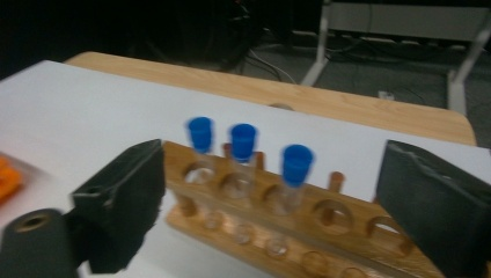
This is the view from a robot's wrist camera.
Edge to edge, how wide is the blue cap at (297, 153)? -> approx. 0.5 inches
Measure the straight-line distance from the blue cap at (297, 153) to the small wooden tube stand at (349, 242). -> approx. 2.2 inches
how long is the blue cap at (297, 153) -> approx. 0.9 inches
